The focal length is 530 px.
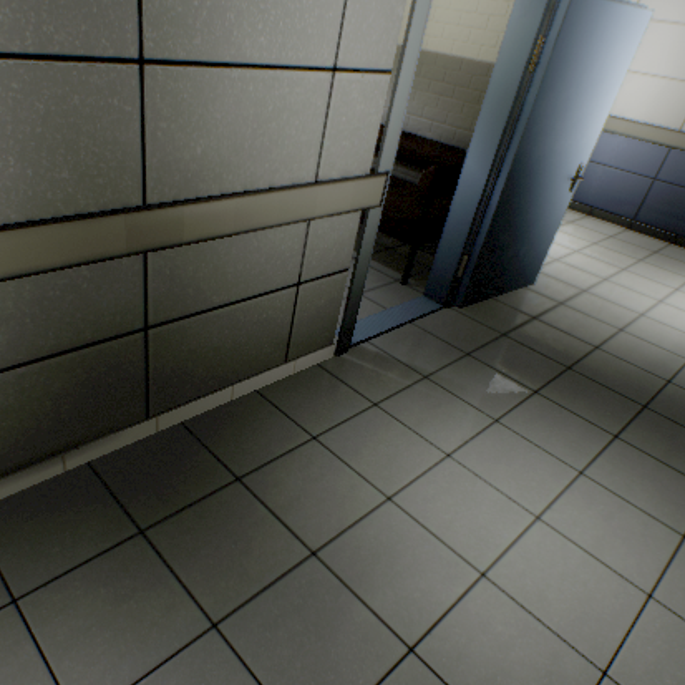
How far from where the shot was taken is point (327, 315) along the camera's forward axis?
3.20 meters

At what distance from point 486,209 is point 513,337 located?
946 millimetres

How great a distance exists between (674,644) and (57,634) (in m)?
2.29

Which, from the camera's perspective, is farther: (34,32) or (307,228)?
(307,228)

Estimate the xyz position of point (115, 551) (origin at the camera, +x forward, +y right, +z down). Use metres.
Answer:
(1.93, -0.89, 0.82)

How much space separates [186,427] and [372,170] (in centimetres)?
369

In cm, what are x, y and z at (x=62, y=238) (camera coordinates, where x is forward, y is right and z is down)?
(171, -94, -35)

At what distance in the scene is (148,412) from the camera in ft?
8.03

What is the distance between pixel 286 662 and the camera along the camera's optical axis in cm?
173

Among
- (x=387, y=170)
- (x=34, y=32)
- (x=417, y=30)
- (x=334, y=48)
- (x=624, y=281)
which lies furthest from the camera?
(x=624, y=281)

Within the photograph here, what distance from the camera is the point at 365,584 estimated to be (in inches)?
81.1

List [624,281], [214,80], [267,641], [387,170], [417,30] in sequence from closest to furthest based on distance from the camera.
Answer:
[267,641]
[214,80]
[417,30]
[387,170]
[624,281]

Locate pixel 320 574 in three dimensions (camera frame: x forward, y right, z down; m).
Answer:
(2.05, -0.09, 0.92)

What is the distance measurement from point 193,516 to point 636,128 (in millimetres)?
7001

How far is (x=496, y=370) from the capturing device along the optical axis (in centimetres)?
367

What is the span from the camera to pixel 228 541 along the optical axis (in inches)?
82.1

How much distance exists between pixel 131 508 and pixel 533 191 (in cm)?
352

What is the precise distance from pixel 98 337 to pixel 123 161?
0.69 m

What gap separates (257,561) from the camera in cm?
204

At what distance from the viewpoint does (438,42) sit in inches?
186

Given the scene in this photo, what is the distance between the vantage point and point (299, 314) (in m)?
2.98

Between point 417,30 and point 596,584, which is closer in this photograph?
point 596,584

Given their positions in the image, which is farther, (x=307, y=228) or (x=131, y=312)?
(x=307, y=228)
